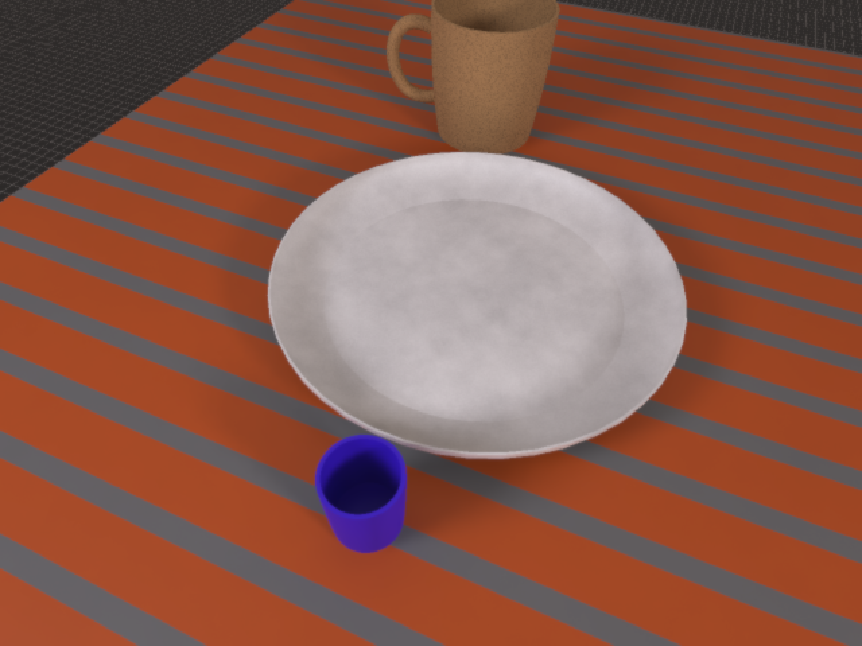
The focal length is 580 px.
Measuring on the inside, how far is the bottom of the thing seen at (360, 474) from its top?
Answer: 0.04 metres
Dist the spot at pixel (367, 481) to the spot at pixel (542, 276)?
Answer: 0.17 metres
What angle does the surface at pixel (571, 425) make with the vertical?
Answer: 66°
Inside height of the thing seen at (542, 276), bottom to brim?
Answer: 0.02 metres
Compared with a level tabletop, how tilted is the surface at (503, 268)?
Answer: 0°
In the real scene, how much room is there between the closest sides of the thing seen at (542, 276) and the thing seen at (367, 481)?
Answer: 0.01 metres
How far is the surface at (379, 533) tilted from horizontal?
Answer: 87°
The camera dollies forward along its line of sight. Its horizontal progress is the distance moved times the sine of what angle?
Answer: 40°
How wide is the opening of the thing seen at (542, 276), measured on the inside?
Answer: 0.23 metres
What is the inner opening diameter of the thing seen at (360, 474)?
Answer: 0.03 metres
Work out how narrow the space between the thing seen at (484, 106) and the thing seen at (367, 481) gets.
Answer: 0.27 metres
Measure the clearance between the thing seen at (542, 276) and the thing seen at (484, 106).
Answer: 0.03 metres
